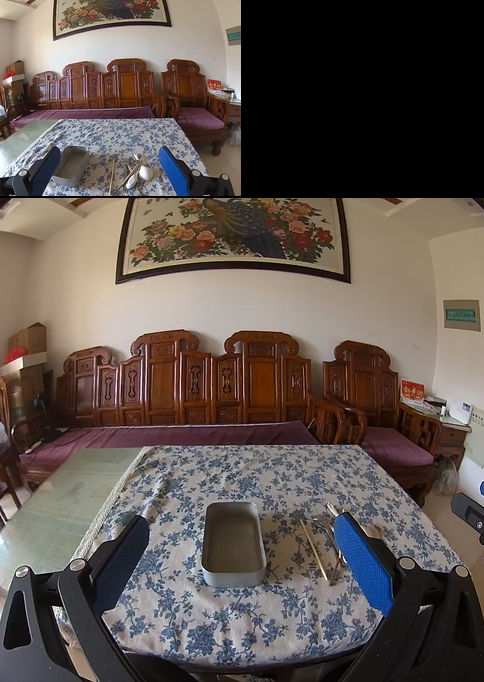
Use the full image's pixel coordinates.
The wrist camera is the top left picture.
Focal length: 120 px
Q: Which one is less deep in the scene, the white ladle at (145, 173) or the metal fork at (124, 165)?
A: white ladle
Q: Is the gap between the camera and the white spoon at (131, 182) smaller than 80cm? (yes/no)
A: Yes.
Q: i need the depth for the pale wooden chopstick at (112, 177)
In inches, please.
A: 15
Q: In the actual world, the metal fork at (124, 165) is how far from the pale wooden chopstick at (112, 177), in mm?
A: 86
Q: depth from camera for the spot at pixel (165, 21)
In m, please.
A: 1.38
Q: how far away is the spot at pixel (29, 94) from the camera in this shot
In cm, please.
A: 176
